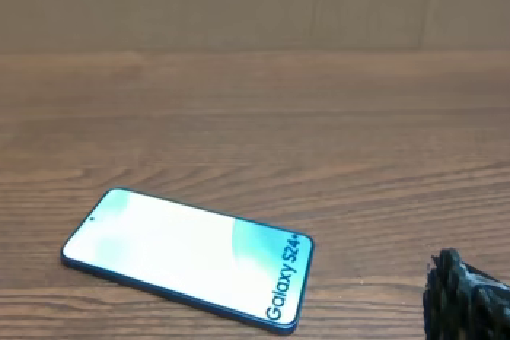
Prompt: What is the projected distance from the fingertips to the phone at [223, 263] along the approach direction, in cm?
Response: 15.9

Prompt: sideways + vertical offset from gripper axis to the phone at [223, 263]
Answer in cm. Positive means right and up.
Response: 0.9, -14.7

